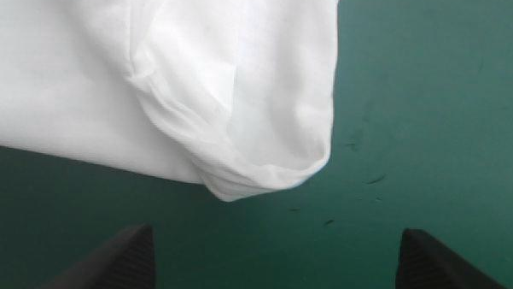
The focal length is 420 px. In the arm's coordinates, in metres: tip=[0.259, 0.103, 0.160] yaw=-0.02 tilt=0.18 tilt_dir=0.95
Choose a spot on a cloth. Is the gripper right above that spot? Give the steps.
Cloth: pixel (186, 71)
Where the gripper would land: (260, 189)
Offset right in the image ≈ -0.030 m
Offset up in the image ≈ 0.049 m
Image right, in the arm's axes = (cos(yaw), sin(yaw)) = (cos(-0.02), sin(-0.02)) = (1.000, -0.020)
Image up, in the arm's axes = (-sin(yaw), cos(yaw)) = (0.020, 1.000)
Move = offset right · image right + offset up · image up = -0.030 · (1.000, -0.020) + 0.049 · (0.020, 1.000) = (-0.029, 0.050) m
Goal = tip + move = (0.259, 0.103) + (-0.029, 0.050) = (0.230, 0.153) m
Length of the move = √((-0.029)² + 0.050²) = 0.058 m
Lined up (within 0.02 m)? 0.058 ≥ 0.02, so no
